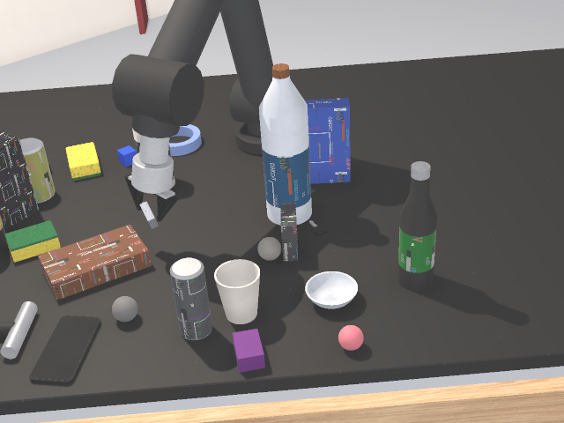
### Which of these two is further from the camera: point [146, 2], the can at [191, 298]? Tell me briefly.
Looks like point [146, 2].

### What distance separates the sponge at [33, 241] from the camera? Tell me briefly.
Around 1.52 metres.

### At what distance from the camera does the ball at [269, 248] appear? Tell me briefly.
Roughly 1.46 metres from the viewpoint.

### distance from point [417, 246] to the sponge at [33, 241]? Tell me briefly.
Looks like 0.71 metres.

